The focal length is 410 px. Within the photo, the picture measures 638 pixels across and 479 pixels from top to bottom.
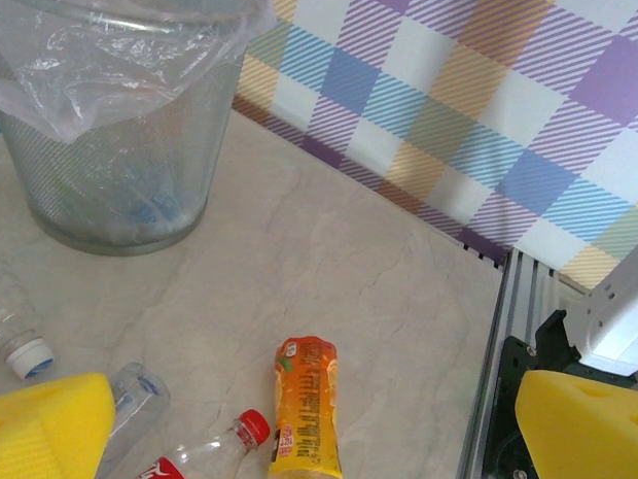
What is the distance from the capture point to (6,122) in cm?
35.6

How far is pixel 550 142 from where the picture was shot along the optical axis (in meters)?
0.612

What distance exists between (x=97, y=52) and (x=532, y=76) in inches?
21.96

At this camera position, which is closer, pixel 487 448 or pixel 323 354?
pixel 323 354

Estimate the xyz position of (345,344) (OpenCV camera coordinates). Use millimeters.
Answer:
(31, 125, 479)

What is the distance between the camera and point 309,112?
76.7 cm

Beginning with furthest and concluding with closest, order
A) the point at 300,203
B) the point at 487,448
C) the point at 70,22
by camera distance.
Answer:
the point at 300,203 > the point at 487,448 > the point at 70,22

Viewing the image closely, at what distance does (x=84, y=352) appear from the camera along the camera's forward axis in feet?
1.251

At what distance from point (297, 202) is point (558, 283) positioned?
46.7 cm

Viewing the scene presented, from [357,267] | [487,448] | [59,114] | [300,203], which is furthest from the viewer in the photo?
[300,203]

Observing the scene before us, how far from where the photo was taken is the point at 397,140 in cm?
71.8

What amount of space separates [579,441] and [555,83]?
624mm

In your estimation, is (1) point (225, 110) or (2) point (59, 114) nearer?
(2) point (59, 114)

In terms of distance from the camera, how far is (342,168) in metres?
0.800

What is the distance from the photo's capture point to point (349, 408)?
1.401 ft

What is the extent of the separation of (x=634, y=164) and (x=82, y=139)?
69.5cm

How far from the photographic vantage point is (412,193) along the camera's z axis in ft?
2.498

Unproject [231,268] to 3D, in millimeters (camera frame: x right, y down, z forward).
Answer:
(-110, 36, 502)

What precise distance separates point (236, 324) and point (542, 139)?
524 millimetres

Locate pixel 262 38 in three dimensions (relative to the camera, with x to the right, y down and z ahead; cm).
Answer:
(-10.2, -36.3, 72.8)

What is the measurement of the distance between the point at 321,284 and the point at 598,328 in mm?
299

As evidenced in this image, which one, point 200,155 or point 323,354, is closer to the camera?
point 323,354

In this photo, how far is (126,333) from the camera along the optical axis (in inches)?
15.99
